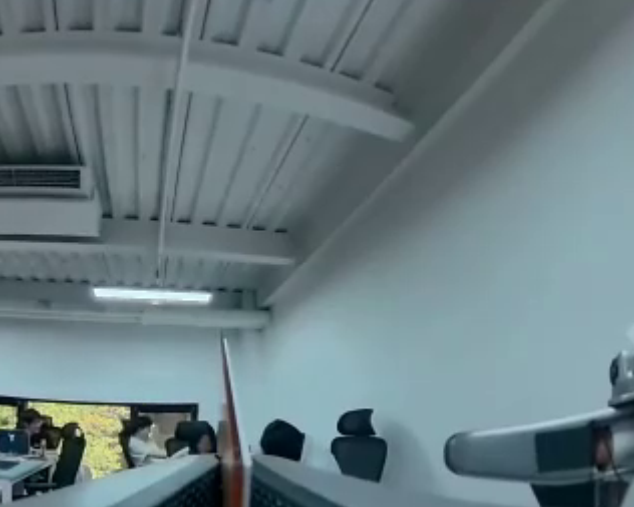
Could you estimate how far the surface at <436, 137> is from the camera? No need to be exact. 6 feet
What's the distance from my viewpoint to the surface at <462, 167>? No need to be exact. 6 feet
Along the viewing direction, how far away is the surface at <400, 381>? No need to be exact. 6 feet
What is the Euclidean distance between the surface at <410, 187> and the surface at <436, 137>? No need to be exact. 1 foot
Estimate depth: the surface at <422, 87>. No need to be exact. 6 feet
